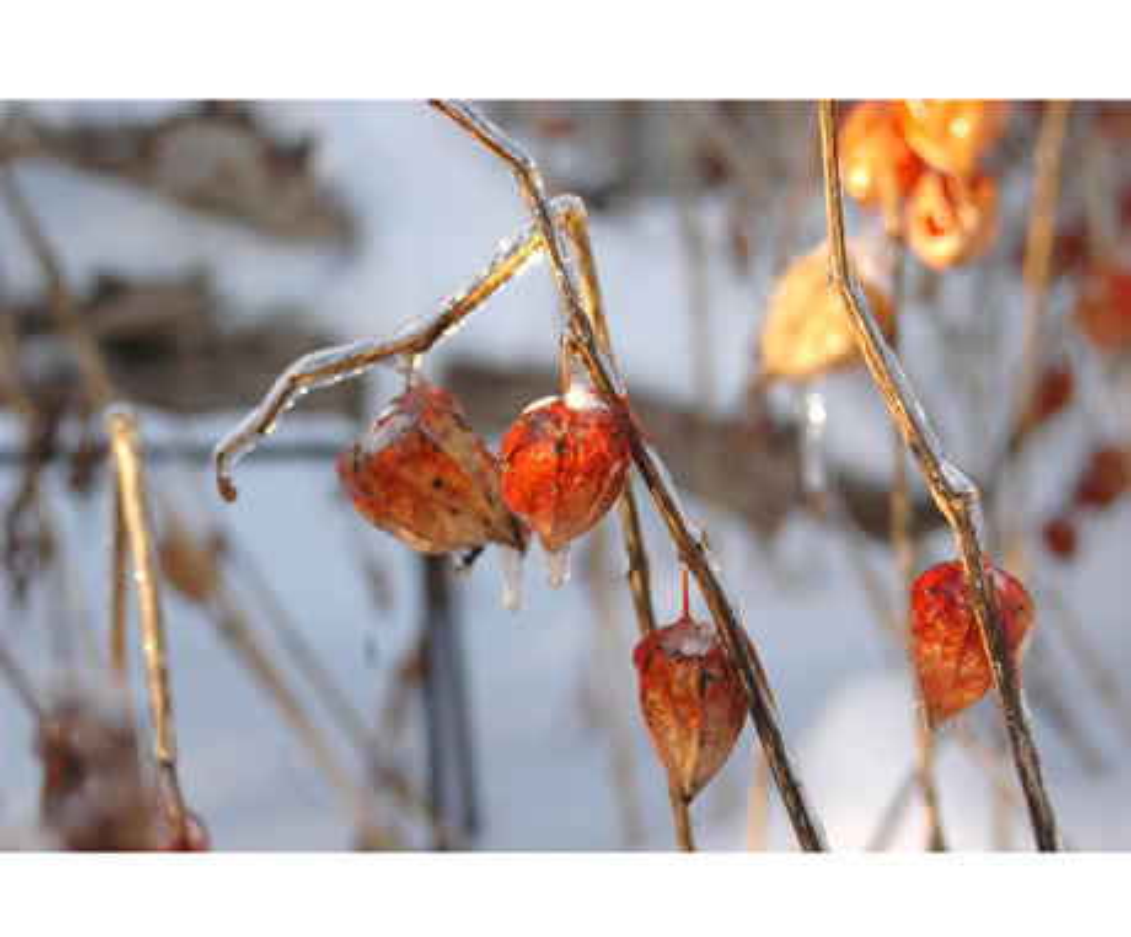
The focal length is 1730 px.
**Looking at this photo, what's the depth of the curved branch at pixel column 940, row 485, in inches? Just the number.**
17.8

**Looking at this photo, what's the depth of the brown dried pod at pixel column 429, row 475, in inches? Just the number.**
19.4

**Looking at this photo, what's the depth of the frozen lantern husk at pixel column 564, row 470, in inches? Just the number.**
18.1

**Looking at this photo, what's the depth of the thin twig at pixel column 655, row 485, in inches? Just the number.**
18.0

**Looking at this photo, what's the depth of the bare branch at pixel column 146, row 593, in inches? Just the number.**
23.7

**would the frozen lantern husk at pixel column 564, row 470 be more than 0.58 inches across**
Yes.

